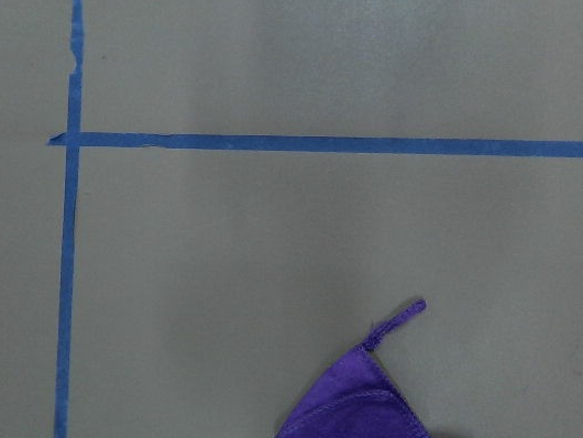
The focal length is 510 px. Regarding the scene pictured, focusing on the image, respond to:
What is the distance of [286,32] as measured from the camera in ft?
1.106

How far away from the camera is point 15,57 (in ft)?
1.177

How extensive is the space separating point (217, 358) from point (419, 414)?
0.138m

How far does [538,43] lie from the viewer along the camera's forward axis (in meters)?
0.319

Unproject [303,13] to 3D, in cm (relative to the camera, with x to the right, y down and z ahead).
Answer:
(0.8, -13.5, 33.6)

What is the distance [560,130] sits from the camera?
1.043 ft

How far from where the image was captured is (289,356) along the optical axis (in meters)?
0.338

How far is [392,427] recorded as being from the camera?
1.068 ft

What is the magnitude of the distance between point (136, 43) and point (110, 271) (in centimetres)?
15.8

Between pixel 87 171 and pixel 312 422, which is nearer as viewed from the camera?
pixel 312 422

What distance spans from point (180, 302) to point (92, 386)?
3.47 inches

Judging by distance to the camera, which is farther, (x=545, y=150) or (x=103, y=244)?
(x=103, y=244)

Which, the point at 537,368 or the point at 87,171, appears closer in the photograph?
the point at 537,368

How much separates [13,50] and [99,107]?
77mm

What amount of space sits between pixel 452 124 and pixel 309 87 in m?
0.095

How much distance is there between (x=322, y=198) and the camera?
1.098 feet

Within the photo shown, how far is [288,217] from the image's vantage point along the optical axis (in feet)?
1.106

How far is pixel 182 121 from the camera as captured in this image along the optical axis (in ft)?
1.132

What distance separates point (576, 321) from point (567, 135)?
11.6 centimetres

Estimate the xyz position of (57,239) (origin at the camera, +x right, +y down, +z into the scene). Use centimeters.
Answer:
(-16.5, 1.4, 35.5)

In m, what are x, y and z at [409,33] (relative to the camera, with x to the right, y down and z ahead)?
(0.076, -0.119, 0.328)
